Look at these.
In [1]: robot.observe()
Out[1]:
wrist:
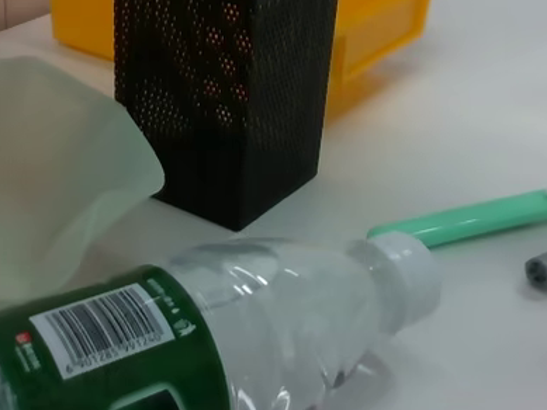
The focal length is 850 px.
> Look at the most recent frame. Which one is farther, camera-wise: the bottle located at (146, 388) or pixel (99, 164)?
I'd go with pixel (99, 164).
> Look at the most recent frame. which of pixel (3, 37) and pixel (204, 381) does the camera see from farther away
pixel (3, 37)
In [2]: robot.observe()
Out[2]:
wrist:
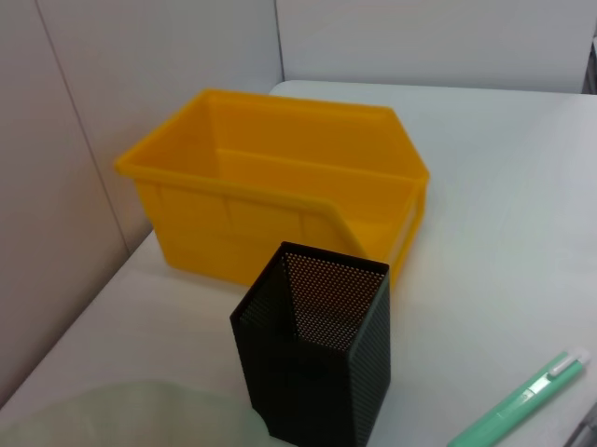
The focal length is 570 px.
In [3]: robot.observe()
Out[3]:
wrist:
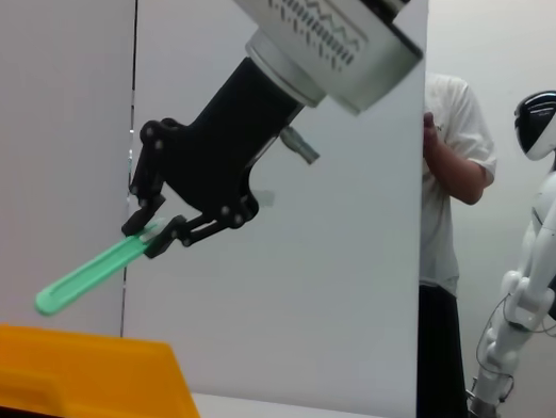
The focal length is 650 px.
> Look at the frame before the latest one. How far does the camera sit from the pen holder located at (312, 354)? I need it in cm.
That's 30 cm.
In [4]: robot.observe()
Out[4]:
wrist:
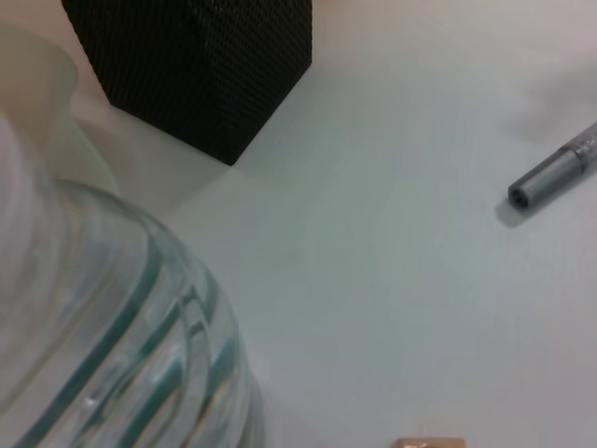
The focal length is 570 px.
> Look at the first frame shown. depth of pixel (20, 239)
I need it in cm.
Around 35 cm.
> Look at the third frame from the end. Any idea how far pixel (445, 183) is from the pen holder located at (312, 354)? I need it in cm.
Close to 34 cm.
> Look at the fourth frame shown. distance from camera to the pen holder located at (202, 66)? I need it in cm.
That's 20 cm.
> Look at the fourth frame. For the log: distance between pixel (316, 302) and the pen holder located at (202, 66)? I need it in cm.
10 cm
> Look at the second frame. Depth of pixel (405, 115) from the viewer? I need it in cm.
Its depth is about 71 cm.
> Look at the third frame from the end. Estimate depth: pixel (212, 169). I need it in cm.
That's 55 cm.
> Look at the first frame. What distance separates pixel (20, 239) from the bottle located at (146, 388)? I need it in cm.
Around 16 cm, point to point.
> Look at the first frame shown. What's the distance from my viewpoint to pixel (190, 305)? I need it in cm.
Roughly 22 cm from the viewpoint.
